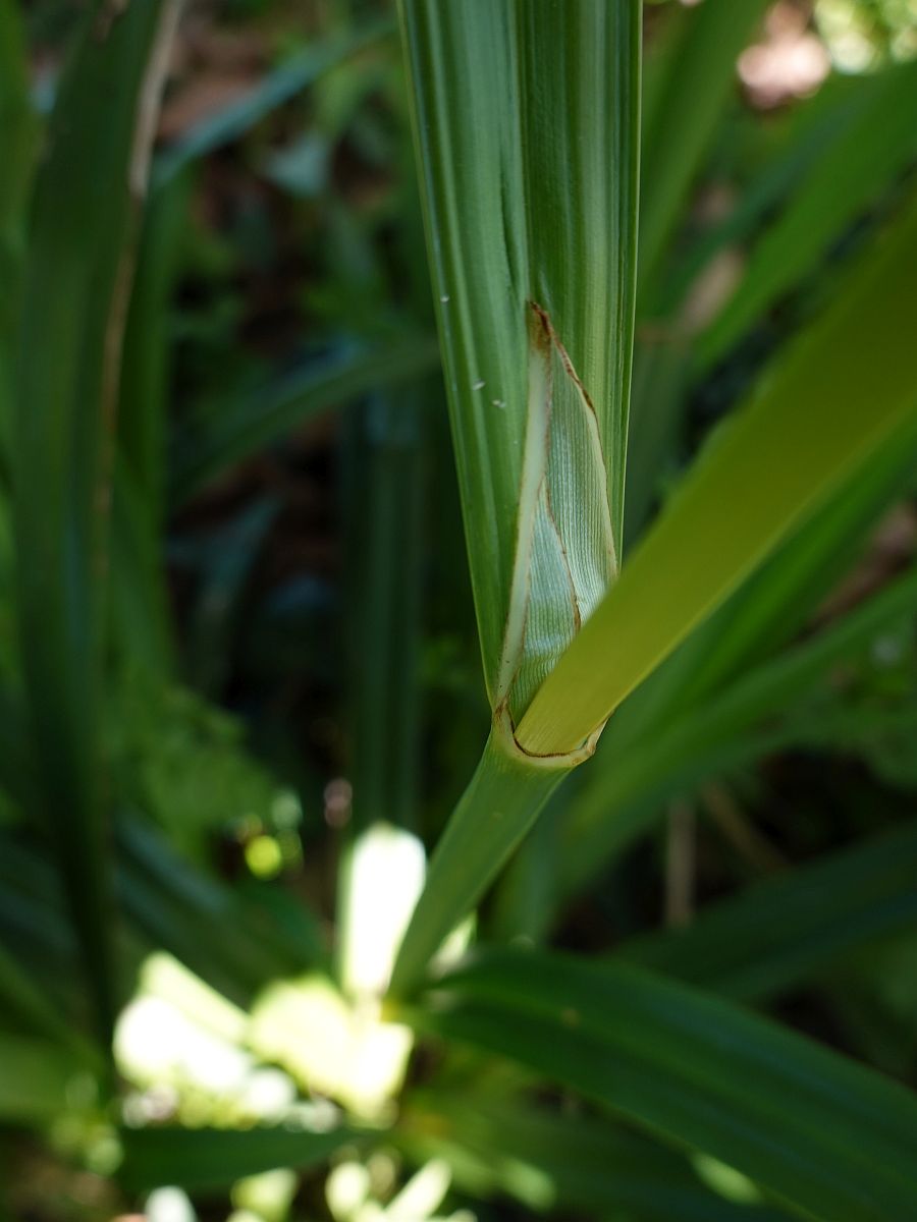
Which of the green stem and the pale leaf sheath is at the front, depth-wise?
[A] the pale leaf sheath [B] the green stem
[A]

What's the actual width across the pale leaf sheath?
9 millimeters

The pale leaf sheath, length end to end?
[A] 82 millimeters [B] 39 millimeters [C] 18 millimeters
[B]

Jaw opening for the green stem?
7 millimeters

